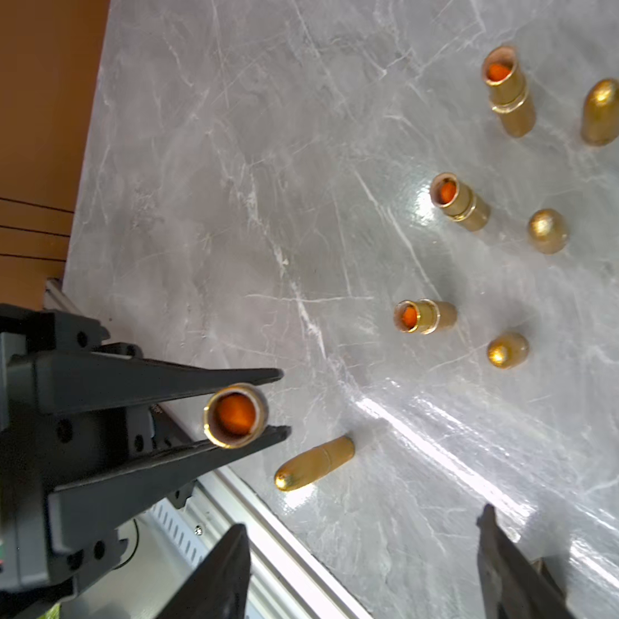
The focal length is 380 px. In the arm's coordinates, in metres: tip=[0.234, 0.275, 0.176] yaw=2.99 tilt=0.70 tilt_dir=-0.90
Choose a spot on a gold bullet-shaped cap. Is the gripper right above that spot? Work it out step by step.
Gold bullet-shaped cap: pixel (606, 101)
Spot straight below the gripper: (505, 416)
Offset right in the picture ≈ 0.050 m
Offset up in the picture ≈ 0.148 m
Picture right, in the arm's axes = (cos(yaw), sin(yaw)) = (cos(2.99), sin(2.99)) = (-0.989, 0.151)
Picture up, in the arm's axes = (-sin(yaw), cos(yaw)) = (-0.151, -0.989)
Move = offset right × picture right + offset up × picture up = 0.050 × (-0.989, 0.151) + 0.148 × (-0.151, -0.989) = (-0.072, -0.139) m
New position = tip + move = (0.234, 0.275) + (-0.072, -0.139) = (0.162, 0.136) m
Length of the move = √((-0.072)² + (-0.139)²) = 0.157 m
Lined up (within 0.02 m)? 0.157 ≥ 0.02, so no
